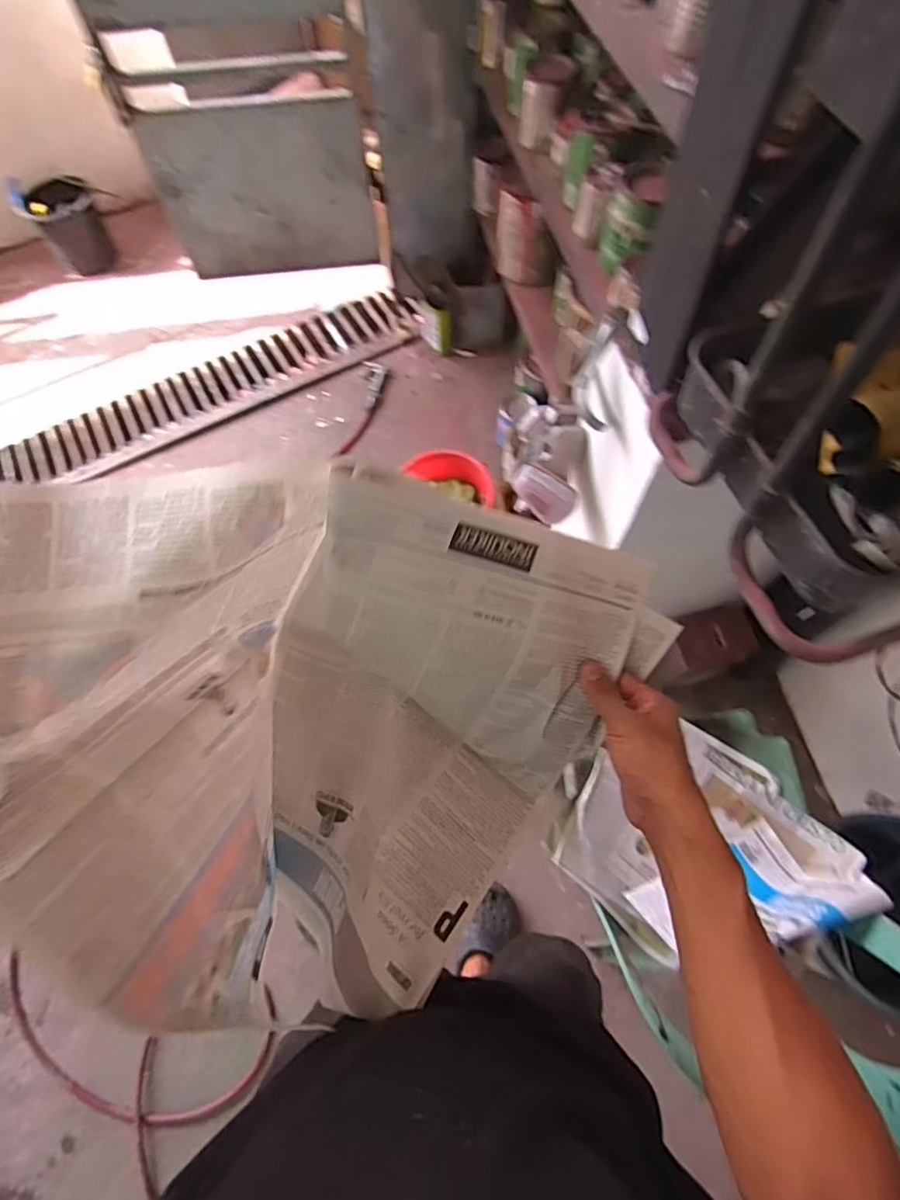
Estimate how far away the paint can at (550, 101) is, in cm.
112.8
